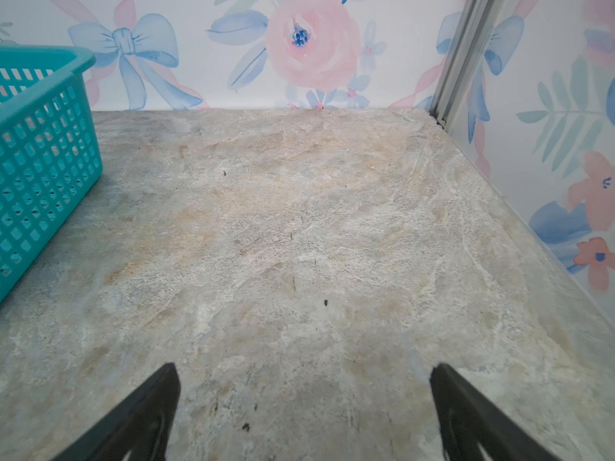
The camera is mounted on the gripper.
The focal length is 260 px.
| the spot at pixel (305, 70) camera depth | 38.5 cm. |
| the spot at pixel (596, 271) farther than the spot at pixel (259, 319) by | 4.6 cm. |
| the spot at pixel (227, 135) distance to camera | 37.8 cm. |
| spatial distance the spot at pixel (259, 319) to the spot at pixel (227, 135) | 27.5 cm. |
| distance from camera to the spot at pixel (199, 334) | 18.8 cm. |
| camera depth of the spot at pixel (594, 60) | 24.2 cm. |
